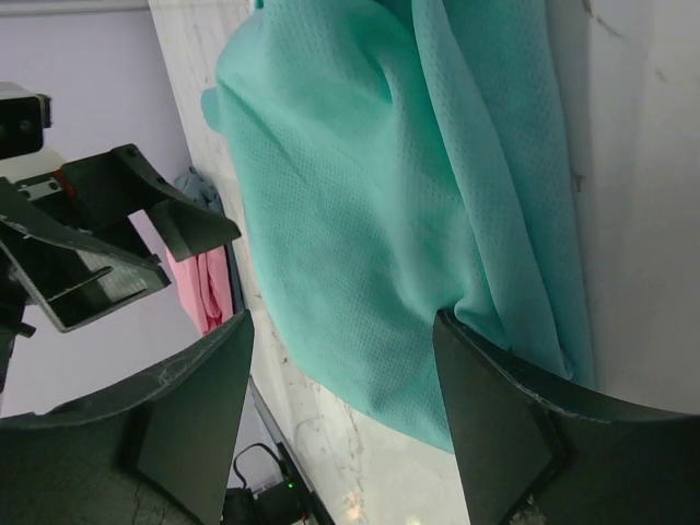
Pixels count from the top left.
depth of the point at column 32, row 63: 64 cm
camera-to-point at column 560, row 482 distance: 6 cm
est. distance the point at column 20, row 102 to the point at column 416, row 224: 29 cm
